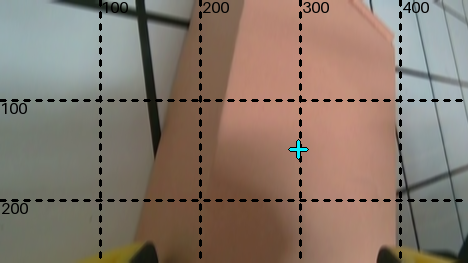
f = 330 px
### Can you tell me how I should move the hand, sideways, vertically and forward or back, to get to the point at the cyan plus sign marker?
right 1.1 centimeters, up 1.8 centimeters, forward 3.5 centimeters

